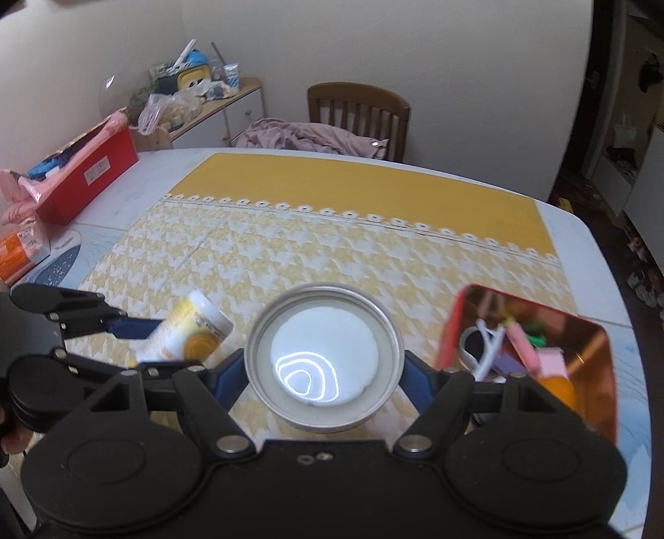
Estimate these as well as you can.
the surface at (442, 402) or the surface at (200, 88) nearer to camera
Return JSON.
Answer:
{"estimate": "surface at (442, 402)"}
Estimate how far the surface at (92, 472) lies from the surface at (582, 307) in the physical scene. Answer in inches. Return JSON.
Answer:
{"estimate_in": 18.9}
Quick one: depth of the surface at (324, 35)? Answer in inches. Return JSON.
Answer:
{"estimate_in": 34.3}
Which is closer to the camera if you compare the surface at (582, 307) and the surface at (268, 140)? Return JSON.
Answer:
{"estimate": "surface at (582, 307)"}
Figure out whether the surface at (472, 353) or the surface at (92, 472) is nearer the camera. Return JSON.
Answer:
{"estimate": "surface at (92, 472)"}
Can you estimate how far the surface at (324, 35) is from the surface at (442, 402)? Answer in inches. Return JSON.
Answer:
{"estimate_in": 48.7}
